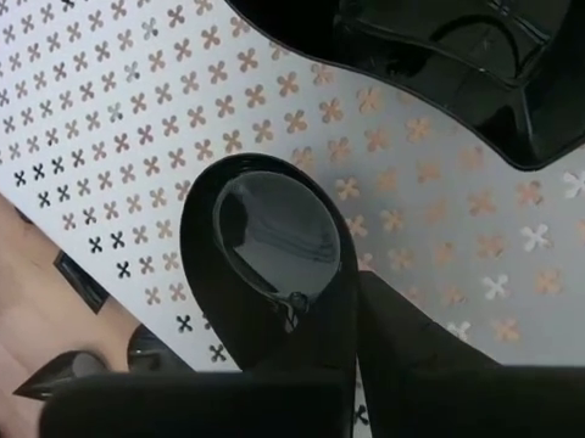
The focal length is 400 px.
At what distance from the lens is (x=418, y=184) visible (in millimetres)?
104

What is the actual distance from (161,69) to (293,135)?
5.4 centimetres

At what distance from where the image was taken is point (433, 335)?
6.8 centimetres

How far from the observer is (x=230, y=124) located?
0.414ft

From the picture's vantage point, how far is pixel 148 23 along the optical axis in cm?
13.7

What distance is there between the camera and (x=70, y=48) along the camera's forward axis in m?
0.152

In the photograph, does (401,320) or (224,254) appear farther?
(224,254)

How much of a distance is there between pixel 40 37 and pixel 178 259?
0.104 metres

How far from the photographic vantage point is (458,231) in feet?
0.330

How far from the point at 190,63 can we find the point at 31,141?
0.082m

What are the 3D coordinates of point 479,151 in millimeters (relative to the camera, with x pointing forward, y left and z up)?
(97, -48, 17)

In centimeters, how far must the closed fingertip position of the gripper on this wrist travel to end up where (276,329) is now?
3.7

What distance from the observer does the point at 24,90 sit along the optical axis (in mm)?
164

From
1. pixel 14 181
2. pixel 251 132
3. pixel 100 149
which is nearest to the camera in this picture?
pixel 251 132

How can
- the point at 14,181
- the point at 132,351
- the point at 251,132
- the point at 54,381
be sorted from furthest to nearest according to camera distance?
1. the point at 54,381
2. the point at 132,351
3. the point at 14,181
4. the point at 251,132

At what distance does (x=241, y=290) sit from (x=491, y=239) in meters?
0.079

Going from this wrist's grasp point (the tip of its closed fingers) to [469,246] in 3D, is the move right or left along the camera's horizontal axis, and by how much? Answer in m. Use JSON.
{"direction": "right", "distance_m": 0.028}

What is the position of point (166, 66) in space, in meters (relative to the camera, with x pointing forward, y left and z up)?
(0.135, 0.042, 0.051)

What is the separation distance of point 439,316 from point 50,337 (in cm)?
39.6

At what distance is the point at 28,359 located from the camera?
15.79 inches

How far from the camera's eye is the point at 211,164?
0.121 m

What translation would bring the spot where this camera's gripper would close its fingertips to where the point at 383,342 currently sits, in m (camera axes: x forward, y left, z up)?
(-0.035, 0.001, -0.004)

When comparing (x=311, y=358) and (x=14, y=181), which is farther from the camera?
(x=14, y=181)

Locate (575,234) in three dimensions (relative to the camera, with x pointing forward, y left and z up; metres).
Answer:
(0.090, -0.068, -0.004)

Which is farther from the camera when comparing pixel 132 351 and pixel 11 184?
pixel 132 351

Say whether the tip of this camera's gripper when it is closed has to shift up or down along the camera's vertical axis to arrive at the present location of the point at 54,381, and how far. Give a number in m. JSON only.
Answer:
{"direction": "down", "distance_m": 0.124}

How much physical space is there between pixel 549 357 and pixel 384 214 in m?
0.055
